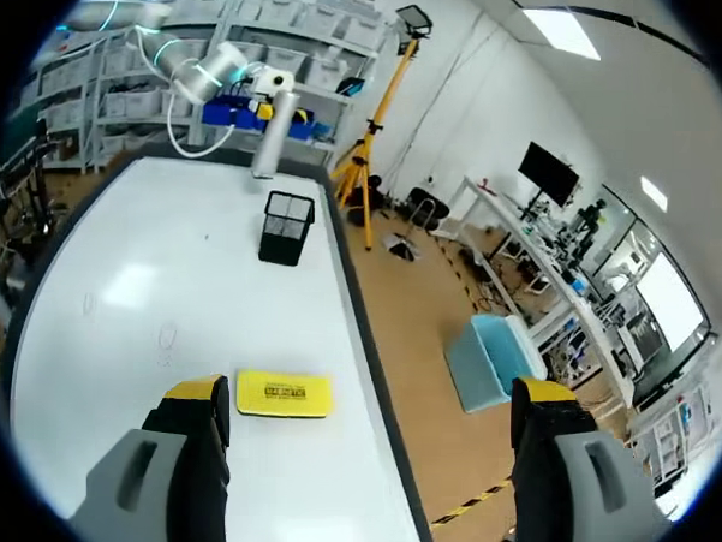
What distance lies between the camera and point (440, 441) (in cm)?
104.1

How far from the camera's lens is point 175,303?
0.931 ft

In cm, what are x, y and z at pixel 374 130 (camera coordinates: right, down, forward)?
(8.9, -102.6, 164.8)

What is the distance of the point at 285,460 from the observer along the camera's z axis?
8.26 inches

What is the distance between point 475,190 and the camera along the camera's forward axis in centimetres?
200.5

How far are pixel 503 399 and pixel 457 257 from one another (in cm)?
170.8

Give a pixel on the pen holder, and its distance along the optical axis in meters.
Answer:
(286, 227), 0.372 meters

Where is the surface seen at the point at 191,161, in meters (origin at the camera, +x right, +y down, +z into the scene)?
(-0.474, -0.302, 0.541)

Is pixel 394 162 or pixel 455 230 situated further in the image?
pixel 455 230

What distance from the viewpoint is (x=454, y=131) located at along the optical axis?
2393 millimetres

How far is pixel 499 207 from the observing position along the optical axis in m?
1.82

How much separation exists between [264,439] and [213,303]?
196 millimetres

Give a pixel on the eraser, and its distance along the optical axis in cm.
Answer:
(284,392), 24.7 cm

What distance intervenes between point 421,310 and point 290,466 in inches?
61.82

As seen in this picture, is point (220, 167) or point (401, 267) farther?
point (401, 267)

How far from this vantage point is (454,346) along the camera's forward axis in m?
1.40

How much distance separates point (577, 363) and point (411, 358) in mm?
2052

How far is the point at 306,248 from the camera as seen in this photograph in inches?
18.78

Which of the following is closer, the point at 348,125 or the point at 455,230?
the point at 348,125
